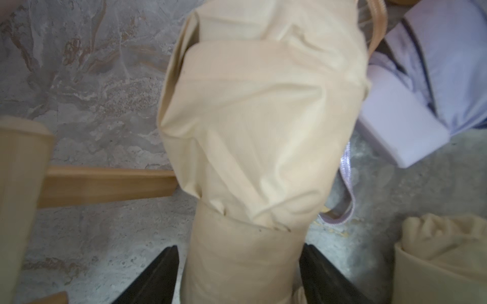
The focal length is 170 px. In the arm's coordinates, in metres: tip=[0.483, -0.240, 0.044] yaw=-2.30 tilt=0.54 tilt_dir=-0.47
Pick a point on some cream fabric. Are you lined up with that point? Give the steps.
Cream fabric: pixel (440, 272)
Where the gripper would land: (244, 233)
Offset right in the image ≈ 0.092 m
Offset up in the image ≈ -0.001 m
Image right, in the arm's axes = (cos(yaw), sin(yaw)) = (cos(-2.30), sin(-2.30)) = (-0.666, -0.746)
Image up, in the arm's axes = (-sin(yaw), cos(yaw)) = (0.746, -0.666)
Move = offset right × image right + offset up × image up = 0.092 × (-0.666, -0.746) + (-0.001) × (0.746, -0.666) = (-0.062, -0.068) m
Target = tip + move = (0.483, -0.240) + (-0.062, -0.068) = (0.421, -0.308) m
Distance to move = √((-0.062)² + (-0.068)²) = 0.092 m
Lined up (within 0.02 m)? 0.092 ≥ 0.02, so no
